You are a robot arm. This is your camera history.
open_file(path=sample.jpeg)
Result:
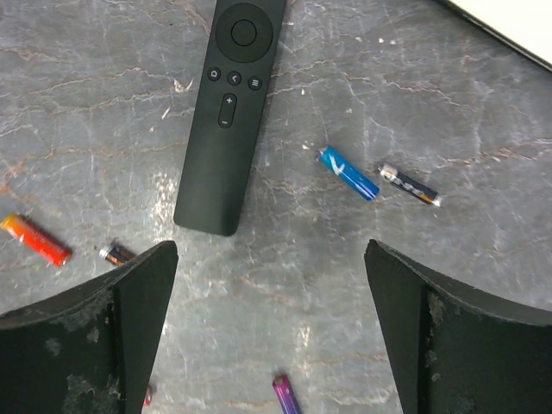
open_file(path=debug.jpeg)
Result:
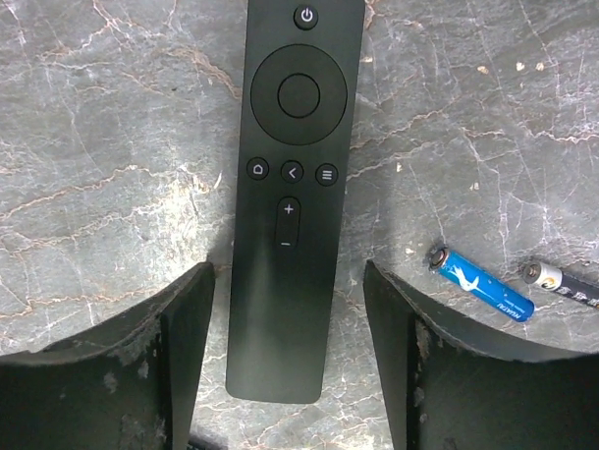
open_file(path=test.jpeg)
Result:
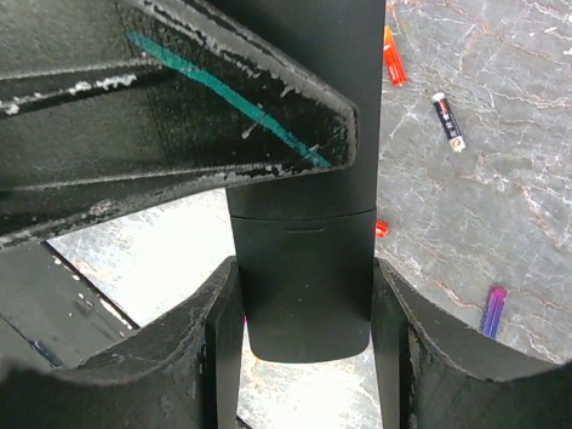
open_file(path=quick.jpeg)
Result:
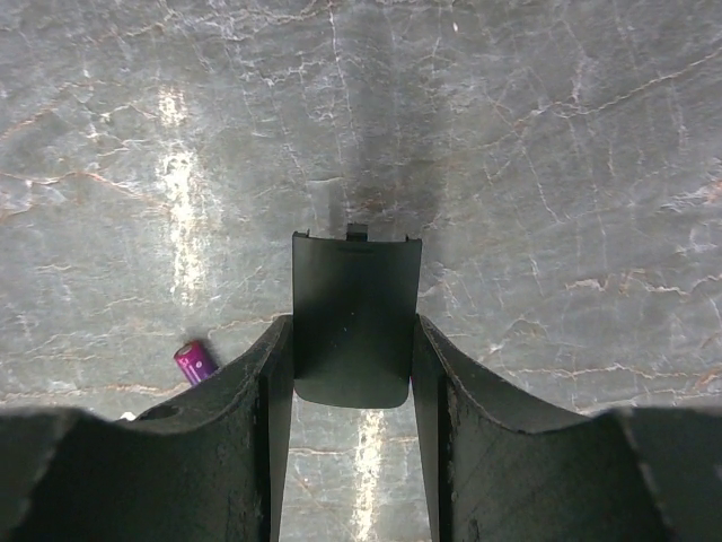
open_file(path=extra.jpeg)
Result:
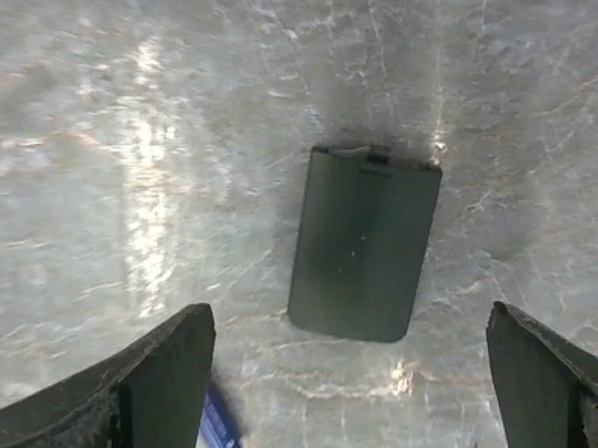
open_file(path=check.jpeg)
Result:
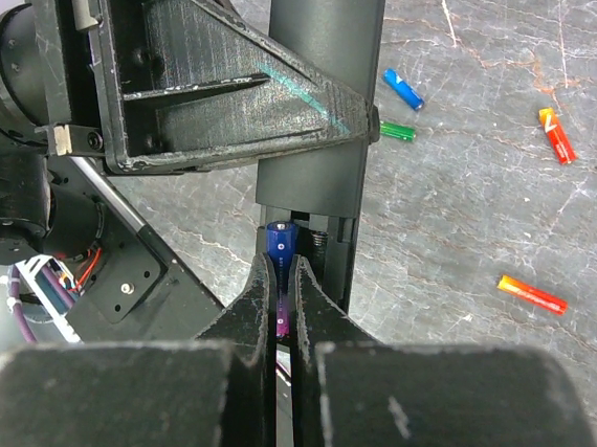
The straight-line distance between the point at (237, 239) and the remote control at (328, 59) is 0.24m.
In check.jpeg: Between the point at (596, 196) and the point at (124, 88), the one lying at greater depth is the point at (596, 196).
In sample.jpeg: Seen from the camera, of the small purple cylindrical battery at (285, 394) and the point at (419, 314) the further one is the small purple cylindrical battery at (285, 394).
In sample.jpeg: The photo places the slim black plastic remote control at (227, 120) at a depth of 0.19m.
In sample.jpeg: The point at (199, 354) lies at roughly 0.22m from the camera.
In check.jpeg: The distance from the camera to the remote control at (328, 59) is 0.13m.
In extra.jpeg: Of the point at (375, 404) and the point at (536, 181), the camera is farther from the point at (375, 404).
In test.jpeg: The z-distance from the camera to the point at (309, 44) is 0.09m.
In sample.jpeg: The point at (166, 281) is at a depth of 0.14m.
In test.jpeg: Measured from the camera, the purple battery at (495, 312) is 0.31m away.
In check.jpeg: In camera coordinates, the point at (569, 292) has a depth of 0.28m.
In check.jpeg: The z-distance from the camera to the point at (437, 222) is 0.31m.
